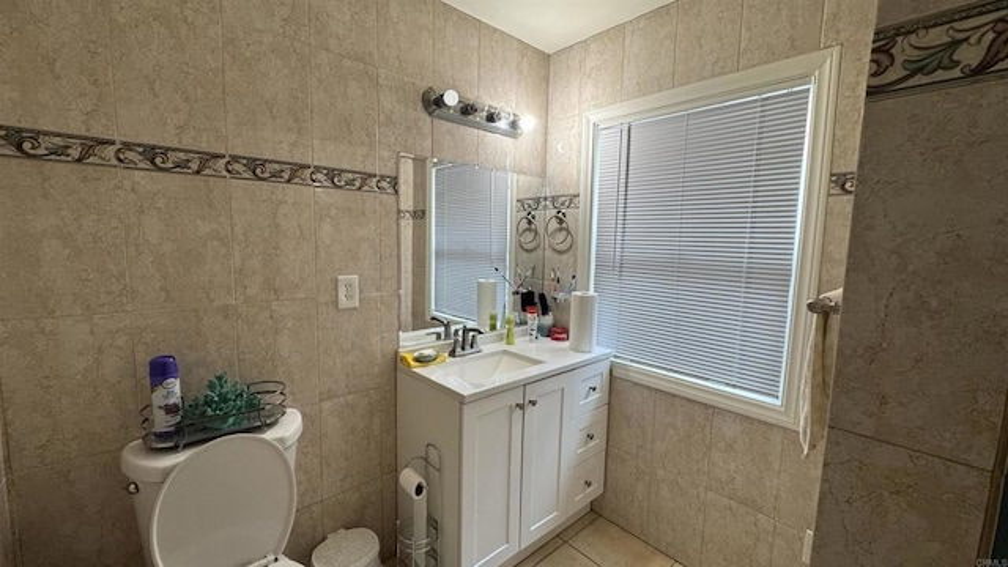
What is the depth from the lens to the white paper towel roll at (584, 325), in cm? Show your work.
Edges: (584, 291), (581, 352)
Actual span across the line of sight ~ 32.3 cm
Span in the image = sqrt((584 - 581)**2 + (352 - 291)**2) = 61 px
Focal length ~ 400 px
Depth = focal length * actual span / span in the image = 400 * 32.3 / 61 = 211.8 cm
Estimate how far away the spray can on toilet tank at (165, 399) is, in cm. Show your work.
Edges: (164, 354), (166, 432)
Actual span across the line of sight ~ 22.6 cm
Span in the image = sqrt((166 - 164)**2 + (432 - 354)**2) = 78 px
Depth = focal length * actual span / span in the image = 400 * 22.6 / 78 = 115.9 cm
